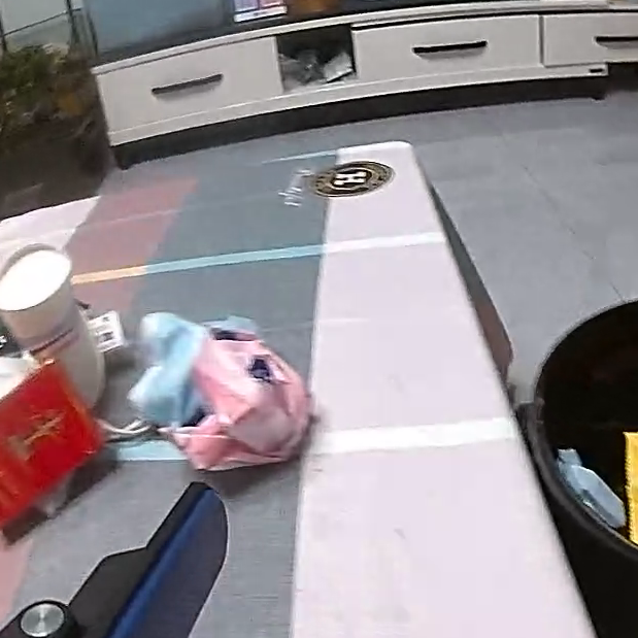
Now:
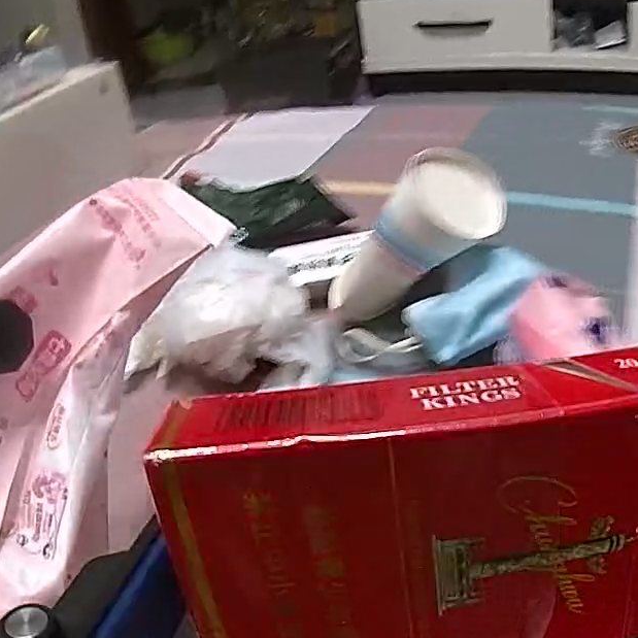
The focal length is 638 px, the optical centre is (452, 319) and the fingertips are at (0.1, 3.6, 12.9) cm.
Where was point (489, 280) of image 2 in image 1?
[182, 347]
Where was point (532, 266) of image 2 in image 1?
[201, 325]
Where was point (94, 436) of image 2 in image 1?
out of view
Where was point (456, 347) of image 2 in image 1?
[180, 413]
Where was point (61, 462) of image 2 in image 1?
out of view
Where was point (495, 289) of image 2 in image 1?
[190, 353]
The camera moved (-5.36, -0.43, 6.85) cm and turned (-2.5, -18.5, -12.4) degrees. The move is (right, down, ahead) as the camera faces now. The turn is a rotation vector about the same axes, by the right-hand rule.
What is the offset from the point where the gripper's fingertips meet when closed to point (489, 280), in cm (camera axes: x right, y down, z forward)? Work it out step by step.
Match in image 1: (182, 347)
Lens distortion: too large to triangulate
Depth by eye ~ 29.6 cm
Right of the camera = (x - centre x) * depth / focal length = (489 - 452) * 29.6 / 638 = 1.7 cm
Down from the camera = (y - centre y) * depth / focal length = (280 - 319) * 29.6 / 638 = -1.8 cm
From the fingertips = (right, down, depth) - fingertips = (1.7, -1.8, 29.6) - (0.1, 3.6, 12.9) = (1.6, -5.4, 16.7) cm
Between the fingers? no
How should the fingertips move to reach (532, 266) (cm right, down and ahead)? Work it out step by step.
Match in image 1: (201, 325)
Lens distortion: too large to triangulate
Depth by eye ~ 30.0 cm
Right of the camera = (x - centre x) * depth / focal length = (532 - 452) * 30.0 / 638 = 3.8 cm
Down from the camera = (y - centre y) * depth / focal length = (266 - 319) * 30.0 / 638 = -2.5 cm
From the fingertips = (right, down, depth) - fingertips = (3.8, -2.5, 30.0) - (0.1, 3.6, 12.9) = (3.7, -6.1, 17.1) cm
Between the fingers? no
